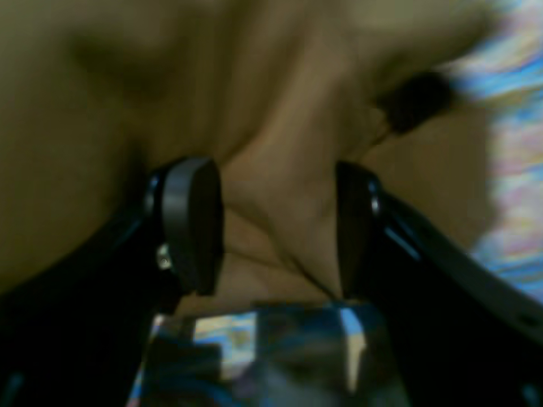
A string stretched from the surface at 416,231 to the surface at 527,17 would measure 155 mm.
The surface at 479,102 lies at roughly 139 mm from the camera.
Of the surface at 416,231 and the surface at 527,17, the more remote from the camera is the surface at 527,17.
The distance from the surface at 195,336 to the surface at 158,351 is 17 mm.
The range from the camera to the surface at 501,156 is 136 mm.
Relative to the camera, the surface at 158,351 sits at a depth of 130 mm.
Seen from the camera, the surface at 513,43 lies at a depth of 150 mm.
